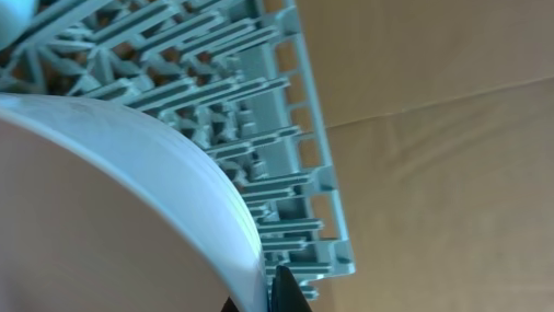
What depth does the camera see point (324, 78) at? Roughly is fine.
Estimated at 23 inches.
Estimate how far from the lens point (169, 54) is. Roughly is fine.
It's 13 inches away.
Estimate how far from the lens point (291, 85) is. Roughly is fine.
About 17 inches from the camera.
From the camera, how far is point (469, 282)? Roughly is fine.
Looks like 22 inches.
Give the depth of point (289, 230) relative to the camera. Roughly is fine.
Roughly 17 inches.
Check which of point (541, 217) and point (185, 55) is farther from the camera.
Point (541, 217), it's more distant.
